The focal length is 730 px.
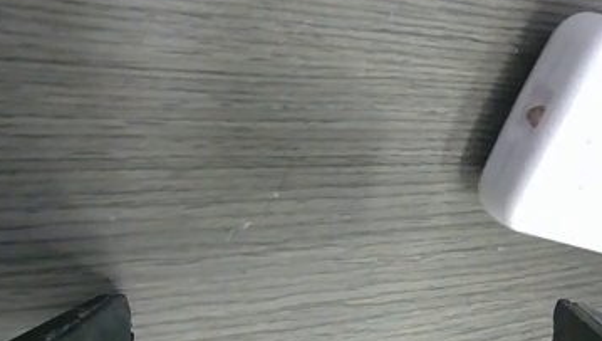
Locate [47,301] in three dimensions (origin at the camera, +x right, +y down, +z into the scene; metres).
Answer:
(-0.050, 0.026, 0.145)

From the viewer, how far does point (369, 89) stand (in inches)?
6.27

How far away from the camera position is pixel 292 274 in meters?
0.17

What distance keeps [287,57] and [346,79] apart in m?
0.01

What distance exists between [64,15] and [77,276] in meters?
0.05

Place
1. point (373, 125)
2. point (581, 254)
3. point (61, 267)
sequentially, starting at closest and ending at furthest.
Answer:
1. point (61, 267)
2. point (373, 125)
3. point (581, 254)

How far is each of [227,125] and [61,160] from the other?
0.03m

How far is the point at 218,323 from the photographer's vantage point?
0.546ft

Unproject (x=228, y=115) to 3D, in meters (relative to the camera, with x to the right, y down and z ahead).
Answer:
(-0.014, -0.011, 0.146)

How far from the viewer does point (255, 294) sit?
168 millimetres

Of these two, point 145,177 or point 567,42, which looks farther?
point 567,42

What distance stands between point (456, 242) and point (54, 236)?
0.340ft

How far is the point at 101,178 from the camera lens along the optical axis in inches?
5.49

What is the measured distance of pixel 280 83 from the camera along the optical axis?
0.488 ft

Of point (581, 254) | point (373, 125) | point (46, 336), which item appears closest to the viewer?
point (46, 336)

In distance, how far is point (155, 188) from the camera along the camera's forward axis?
14.5 cm

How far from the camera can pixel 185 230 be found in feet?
0.50

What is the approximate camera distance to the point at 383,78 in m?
0.16

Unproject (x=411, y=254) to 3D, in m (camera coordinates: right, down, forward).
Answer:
(0.029, 0.022, 0.186)

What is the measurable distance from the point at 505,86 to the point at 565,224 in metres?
0.04

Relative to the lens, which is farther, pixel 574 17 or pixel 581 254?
pixel 581 254

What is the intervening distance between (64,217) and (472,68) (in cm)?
9.6

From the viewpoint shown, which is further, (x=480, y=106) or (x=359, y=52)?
(x=480, y=106)
